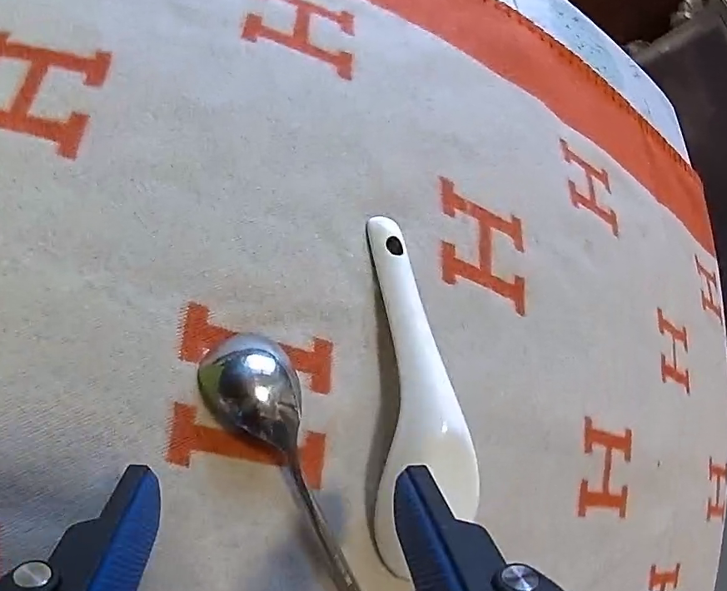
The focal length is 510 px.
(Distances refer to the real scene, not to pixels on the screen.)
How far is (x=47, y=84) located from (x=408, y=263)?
134 mm

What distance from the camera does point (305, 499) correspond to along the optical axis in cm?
13.8

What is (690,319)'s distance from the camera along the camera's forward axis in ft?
1.018

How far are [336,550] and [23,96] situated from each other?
0.565ft

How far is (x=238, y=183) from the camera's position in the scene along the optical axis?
156mm

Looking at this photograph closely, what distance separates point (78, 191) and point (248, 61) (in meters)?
0.081

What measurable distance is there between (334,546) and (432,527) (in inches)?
2.35

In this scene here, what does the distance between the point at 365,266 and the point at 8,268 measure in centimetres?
11.1

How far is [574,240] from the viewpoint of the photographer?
0.799 ft

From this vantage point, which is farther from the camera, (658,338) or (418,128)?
(658,338)

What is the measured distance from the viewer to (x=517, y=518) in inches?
7.14

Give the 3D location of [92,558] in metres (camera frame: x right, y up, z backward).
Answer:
(-0.045, -0.045, -0.070)

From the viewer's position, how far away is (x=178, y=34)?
0.160 metres

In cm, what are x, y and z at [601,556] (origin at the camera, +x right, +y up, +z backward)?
(12.1, -12.0, -20.6)

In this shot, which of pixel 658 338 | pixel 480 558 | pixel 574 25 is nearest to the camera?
pixel 480 558

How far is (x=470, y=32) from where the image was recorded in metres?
0.253

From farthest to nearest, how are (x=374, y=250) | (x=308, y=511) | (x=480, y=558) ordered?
(x=374, y=250) > (x=308, y=511) > (x=480, y=558)

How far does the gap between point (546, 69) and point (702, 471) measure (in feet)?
0.918

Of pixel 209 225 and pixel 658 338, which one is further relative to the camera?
pixel 658 338

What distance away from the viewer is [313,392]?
0.151 m

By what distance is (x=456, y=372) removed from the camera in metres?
0.181

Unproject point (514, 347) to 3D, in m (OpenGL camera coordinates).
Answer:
(0.061, -0.020, -0.200)

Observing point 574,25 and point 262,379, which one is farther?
point 574,25
